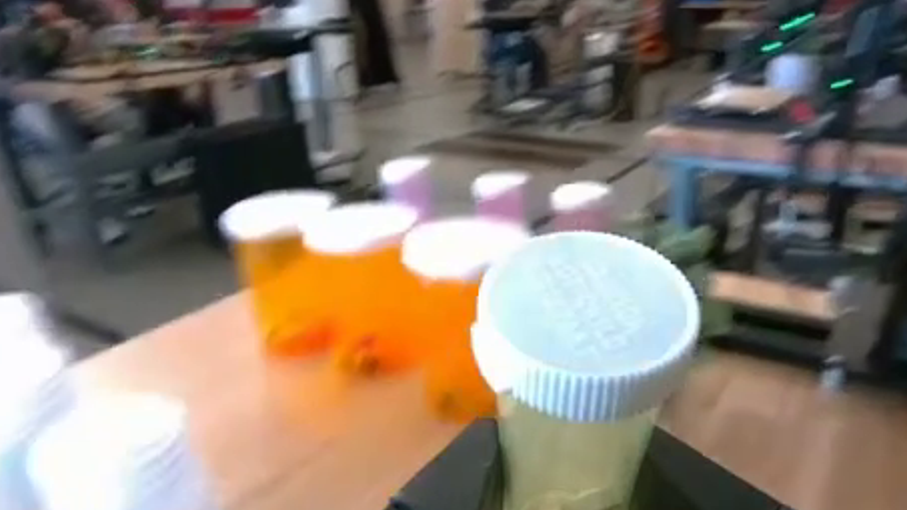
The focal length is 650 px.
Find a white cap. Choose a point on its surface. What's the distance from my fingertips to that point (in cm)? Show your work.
Where the fingertips would meet: at (574, 455), depth ≈ 11.0 cm
White cap: at (587, 317), depth ≈ 7.2 cm
Ahead = object depth - fingertip depth = 7.2 - 11.0 = -3.8 cm
Right of the fingertips ≈ -0.2 cm
Down from the fingertips ≈ -2.2 cm
Straight-line distance = √(ahead² + right² + down²) = √((-3.8)² + (-0.2)² + (-2.2)²) = 4.4 cm
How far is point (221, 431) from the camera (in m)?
0.252
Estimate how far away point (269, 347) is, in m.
0.306
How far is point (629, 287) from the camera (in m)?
0.076
